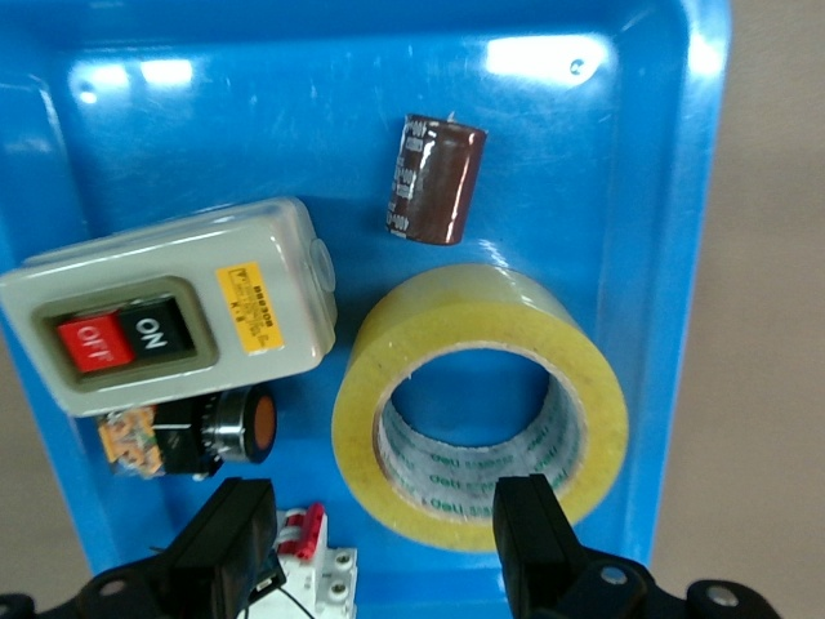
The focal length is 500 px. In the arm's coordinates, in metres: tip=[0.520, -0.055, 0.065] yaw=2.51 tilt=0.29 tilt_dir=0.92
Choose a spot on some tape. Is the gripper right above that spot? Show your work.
Tape: at (426, 486)
Where the gripper would land: (390, 444)
Error right in the picture ≈ 0.013 m
Error up in the picture ≈ -0.025 m
Picture right, in the arm's axes = (cos(yaw), sin(yaw)) = (cos(2.51), sin(2.51)) = (-0.807, 0.590)
Picture up, in the arm's axes = (-sin(yaw), cos(yaw)) = (-0.590, -0.807)
Move = error right · picture right + error up · picture up = 0.013 · (-0.807, 0.590) + (-0.025) · (-0.590, -0.807) = (0.004, 0.028) m
New position = tip + move = (0.520, -0.055) + (0.004, 0.028) = (0.524, -0.027) m
Length of the move = √(0.004² + 0.028²) = 0.028 m
Lined up (within 0.02 m)? 0.028 ≥ 0.02, so no
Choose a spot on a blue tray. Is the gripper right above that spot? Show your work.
Blue tray: at (150, 110)
Where the gripper would land: (390, 444)
Error right in the picture ≈ -0.086 m
Error up in the picture ≈ 0.123 m
Picture right, in the arm's axes = (cos(yaw), sin(yaw)) = (cos(2.51), sin(2.51)) = (-0.807, 0.590)
Picture up, in the arm's axes = (-sin(yaw), cos(yaw)) = (-0.590, -0.807)
Move = error right · picture right + error up · picture up = -0.086 · (-0.807, 0.590) + 0.123 · (-0.590, -0.807) = (-0.003, -0.150) m
New position = tip + move = (0.520, -0.055) + (-0.003, -0.150) = (0.517, -0.205) m
Length of the move = √((-0.003)² + (-0.150)²) = 0.150 m
Lined up (within 0.02 m)? 0.150 ≥ 0.02, so no
